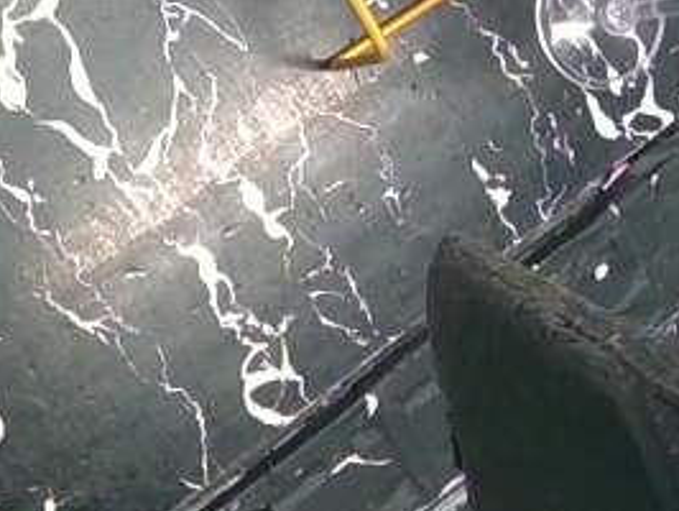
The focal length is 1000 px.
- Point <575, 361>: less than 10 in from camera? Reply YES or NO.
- YES
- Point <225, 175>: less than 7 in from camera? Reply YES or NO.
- NO
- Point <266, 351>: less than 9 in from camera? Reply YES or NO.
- NO
